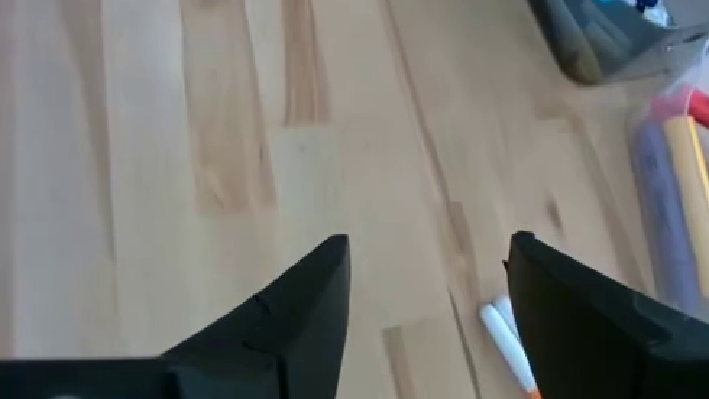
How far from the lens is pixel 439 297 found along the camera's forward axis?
0.895 ft

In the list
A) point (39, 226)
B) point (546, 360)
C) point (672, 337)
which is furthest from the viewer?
point (39, 226)

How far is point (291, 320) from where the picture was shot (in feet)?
0.228

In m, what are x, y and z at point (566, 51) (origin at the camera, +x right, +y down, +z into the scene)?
(0.153, -0.107, 0.326)

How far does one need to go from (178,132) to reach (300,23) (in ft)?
0.352

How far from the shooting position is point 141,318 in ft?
0.822

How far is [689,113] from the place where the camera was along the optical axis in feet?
0.977

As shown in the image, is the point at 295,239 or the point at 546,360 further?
the point at 295,239

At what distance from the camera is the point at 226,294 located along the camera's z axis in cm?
25.9

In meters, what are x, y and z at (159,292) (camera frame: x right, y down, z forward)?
(-0.100, 0.048, 0.255)

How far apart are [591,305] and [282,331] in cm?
4.7

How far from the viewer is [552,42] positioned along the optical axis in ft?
1.101

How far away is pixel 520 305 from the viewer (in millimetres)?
102

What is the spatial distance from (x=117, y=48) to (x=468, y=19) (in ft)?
0.765

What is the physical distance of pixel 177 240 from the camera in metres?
0.264

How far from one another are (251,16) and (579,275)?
0.287m

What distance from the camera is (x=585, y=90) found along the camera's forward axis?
331mm

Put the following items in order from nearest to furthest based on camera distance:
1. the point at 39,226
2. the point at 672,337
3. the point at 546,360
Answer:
the point at 672,337, the point at 546,360, the point at 39,226

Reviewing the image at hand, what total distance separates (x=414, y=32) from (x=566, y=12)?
10.9 cm

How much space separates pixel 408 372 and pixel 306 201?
111 mm

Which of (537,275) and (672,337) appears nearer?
(672,337)

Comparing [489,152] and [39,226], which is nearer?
[39,226]

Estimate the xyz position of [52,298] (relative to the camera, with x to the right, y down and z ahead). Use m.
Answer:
(-0.149, 0.049, 0.248)
